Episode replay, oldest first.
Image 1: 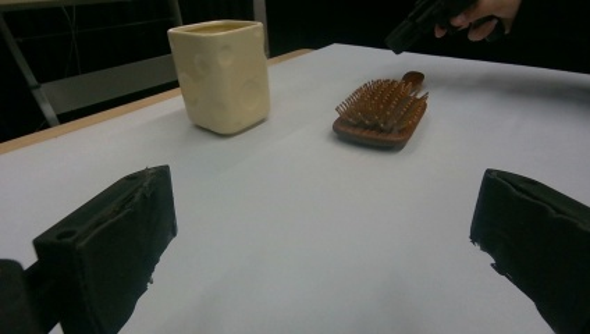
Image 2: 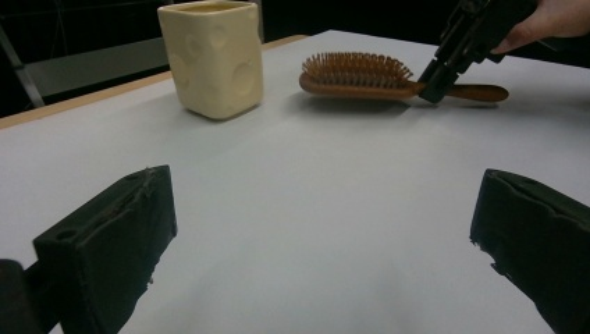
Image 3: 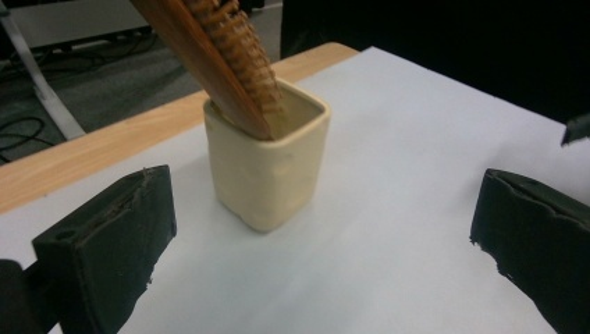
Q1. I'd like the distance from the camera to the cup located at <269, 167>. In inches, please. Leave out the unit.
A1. 8.6

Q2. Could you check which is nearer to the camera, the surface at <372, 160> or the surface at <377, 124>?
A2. surface at <372, 160>

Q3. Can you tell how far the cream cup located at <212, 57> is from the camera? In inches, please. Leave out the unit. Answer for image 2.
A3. 11.5

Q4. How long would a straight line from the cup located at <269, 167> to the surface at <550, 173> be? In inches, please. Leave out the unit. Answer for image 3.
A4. 15.3

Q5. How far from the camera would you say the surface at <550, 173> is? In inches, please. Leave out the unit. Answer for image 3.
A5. 15.3

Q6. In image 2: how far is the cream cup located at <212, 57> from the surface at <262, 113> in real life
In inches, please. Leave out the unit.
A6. 3.4

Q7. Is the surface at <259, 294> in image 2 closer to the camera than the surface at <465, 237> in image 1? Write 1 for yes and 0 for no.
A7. 1

